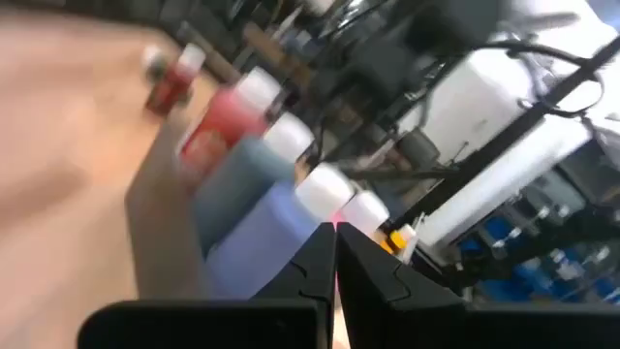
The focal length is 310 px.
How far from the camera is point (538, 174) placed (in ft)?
10.954

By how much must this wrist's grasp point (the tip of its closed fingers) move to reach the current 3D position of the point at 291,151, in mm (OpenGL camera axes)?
(-27, 39, -138)

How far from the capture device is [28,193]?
0.246 meters

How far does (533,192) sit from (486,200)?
1.723ft

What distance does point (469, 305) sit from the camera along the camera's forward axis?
1.45 inches

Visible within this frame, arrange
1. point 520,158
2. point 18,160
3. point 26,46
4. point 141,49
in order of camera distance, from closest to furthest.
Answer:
1. point 18,160
2. point 26,46
3. point 141,49
4. point 520,158

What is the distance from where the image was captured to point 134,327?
3.5 centimetres

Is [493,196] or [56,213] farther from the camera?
[493,196]

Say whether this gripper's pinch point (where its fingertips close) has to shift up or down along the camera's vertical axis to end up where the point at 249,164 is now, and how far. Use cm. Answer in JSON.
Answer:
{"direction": "up", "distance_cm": 2.9}

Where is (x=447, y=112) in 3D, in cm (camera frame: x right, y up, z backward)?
(156.9, 75.0, -363.3)

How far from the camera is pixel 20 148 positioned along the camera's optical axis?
0.891ft

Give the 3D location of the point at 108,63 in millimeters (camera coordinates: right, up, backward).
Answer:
(-327, 183, -499)

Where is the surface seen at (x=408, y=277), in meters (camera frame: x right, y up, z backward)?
(0.021, -0.021, -0.067)

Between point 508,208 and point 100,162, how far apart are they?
400.1 cm

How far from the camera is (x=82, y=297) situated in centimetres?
21.7

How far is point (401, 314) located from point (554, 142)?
411.0 centimetres

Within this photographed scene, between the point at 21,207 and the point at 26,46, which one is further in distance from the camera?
the point at 26,46

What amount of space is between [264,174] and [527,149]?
3.870 m

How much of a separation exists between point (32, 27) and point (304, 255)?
0.556 metres

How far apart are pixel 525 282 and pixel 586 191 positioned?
3.981 feet

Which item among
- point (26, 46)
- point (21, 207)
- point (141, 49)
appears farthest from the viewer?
point (141, 49)

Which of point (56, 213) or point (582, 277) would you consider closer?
point (56, 213)

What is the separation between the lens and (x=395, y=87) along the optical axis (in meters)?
0.277

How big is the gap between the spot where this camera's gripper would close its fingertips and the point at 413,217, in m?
0.696

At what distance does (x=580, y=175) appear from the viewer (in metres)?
3.356

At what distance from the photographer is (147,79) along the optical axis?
0.555 meters

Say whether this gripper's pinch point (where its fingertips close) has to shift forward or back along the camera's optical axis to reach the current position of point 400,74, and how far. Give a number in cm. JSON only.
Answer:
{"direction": "forward", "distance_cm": 16.7}
